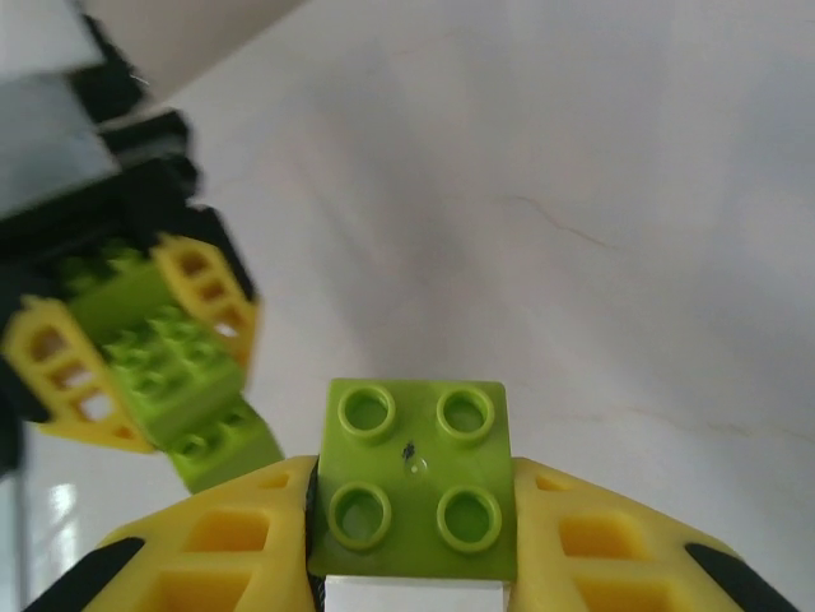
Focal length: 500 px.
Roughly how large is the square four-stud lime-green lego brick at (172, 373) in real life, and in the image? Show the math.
Physical size: about 4.2 cm
Edge pixels: (137, 325), (206, 420)
Size in pixels = sqrt((206 - 137)^2 + (420 - 325)^2) = 117 px
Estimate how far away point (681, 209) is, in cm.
30.0
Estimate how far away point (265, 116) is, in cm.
48.9
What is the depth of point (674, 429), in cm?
24.7
